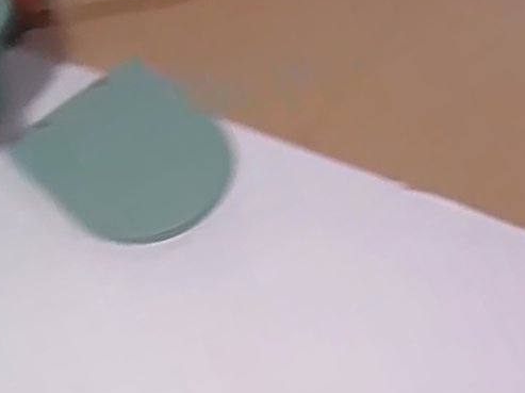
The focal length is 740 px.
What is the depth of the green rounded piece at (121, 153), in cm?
63.2
